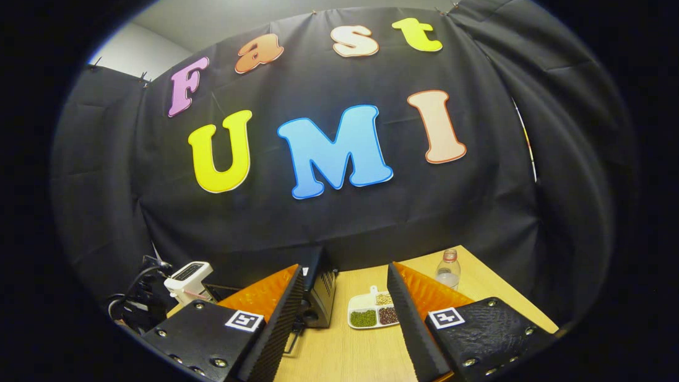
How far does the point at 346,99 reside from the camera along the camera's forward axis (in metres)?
0.616

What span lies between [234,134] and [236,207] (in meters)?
0.309

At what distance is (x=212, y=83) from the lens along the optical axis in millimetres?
606

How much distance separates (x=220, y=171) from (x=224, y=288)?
48.1 cm

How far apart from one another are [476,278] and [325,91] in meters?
0.878

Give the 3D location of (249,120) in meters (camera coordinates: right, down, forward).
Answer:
(-0.334, -0.292, 0.632)

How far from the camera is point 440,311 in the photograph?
6.8cm

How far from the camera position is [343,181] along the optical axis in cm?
65.2

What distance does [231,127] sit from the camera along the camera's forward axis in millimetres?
634

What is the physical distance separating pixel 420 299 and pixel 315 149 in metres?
0.604

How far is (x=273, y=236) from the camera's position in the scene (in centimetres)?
69.2

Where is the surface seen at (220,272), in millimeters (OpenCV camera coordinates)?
(-376, 293, 491)

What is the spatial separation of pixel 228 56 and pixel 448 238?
1324mm

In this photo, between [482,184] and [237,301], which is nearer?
[237,301]

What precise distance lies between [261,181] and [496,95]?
104.7cm

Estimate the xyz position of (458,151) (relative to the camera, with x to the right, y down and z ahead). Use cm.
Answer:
(43.5, -15.8, 61.7)

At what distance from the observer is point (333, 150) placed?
634mm

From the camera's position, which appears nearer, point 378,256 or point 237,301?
point 237,301

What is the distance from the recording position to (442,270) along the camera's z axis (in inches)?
14.22

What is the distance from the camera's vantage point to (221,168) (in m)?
0.655

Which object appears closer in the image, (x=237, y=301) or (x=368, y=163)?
(x=237, y=301)
